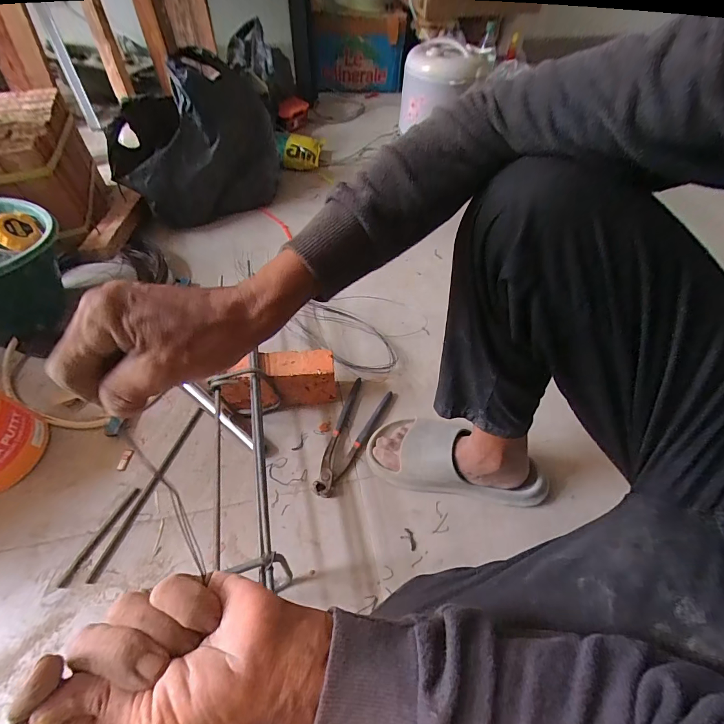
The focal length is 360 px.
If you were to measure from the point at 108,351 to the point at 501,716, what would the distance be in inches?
11.86

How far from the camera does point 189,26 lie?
1.167 m

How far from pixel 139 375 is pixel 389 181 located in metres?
0.202

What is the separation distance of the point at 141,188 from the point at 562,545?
3.405 ft

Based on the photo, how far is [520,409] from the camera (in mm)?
411

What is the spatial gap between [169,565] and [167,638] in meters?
0.370

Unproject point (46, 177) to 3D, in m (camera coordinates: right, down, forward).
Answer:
(-0.636, -0.373, 0.734)

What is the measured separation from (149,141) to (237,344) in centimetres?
89.7

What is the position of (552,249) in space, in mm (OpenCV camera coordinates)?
(133, -78, 254)

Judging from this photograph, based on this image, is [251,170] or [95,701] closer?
[95,701]

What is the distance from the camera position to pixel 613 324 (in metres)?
0.274

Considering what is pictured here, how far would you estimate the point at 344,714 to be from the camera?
0.636 ft

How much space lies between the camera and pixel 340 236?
246 mm

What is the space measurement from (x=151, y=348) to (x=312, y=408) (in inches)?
17.94

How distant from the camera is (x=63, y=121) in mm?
862

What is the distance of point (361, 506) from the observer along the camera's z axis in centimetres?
56.3

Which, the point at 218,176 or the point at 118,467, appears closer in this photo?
the point at 118,467

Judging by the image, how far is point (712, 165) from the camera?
211 mm

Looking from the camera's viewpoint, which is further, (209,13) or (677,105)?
(209,13)

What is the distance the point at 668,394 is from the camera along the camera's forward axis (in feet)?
0.953

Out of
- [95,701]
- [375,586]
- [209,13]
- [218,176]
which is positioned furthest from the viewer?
[209,13]

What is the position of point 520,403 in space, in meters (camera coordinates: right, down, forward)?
(0.174, 0.046, 0.400)

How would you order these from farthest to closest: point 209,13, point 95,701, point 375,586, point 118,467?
point 209,13, point 118,467, point 375,586, point 95,701
